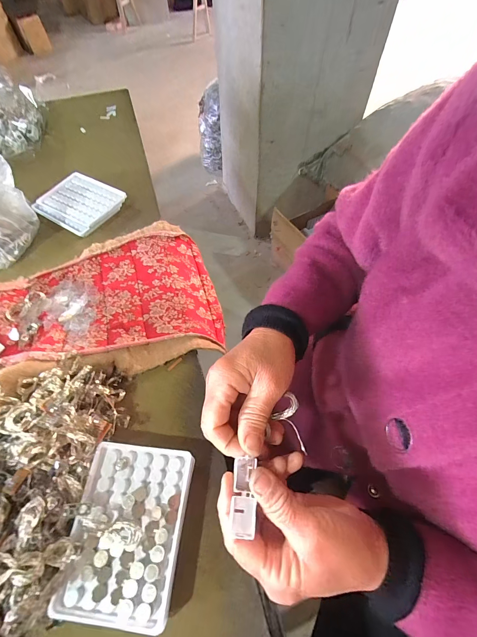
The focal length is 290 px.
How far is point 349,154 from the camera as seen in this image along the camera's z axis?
1083 millimetres

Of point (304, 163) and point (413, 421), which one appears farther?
point (304, 163)

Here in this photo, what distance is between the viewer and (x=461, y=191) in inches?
6.52

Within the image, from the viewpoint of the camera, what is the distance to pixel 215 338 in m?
0.41

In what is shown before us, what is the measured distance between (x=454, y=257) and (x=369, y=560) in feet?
0.72

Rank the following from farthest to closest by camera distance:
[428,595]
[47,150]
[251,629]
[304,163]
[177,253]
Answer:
1. [304,163]
2. [47,150]
3. [177,253]
4. [251,629]
5. [428,595]

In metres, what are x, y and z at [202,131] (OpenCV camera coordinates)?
(-0.206, -1.077, 1.697)

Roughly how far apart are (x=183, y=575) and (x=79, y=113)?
0.93 metres

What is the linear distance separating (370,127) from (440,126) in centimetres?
102.0

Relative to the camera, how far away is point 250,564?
219 mm

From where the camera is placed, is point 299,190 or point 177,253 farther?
point 299,190

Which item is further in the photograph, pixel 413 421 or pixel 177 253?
pixel 177 253

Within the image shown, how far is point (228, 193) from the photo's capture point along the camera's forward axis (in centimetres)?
163.5

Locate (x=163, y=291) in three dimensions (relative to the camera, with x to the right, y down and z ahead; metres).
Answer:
(-0.107, -0.038, 0.421)

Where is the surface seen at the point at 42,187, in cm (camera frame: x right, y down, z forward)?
(-41.5, -27.6, 62.3)

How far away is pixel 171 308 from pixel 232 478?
9.27 inches

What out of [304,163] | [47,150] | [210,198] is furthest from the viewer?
[210,198]

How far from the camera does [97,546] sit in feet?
0.84

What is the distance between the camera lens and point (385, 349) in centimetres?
27.2

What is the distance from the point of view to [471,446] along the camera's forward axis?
0.661 feet

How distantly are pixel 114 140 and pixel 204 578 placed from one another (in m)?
0.78

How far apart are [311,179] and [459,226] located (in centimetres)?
112.8

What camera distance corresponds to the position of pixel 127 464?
0.29m
